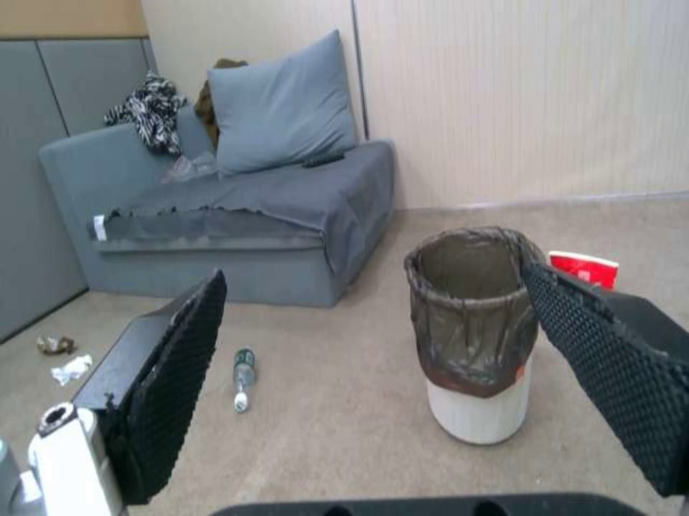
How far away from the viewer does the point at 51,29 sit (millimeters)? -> 1568
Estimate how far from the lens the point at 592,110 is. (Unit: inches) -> 53.4
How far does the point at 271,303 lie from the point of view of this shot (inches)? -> 49.8
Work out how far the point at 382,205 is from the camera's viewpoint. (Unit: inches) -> 57.3
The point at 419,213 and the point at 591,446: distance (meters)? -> 1.182
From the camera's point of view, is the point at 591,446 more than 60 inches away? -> No.
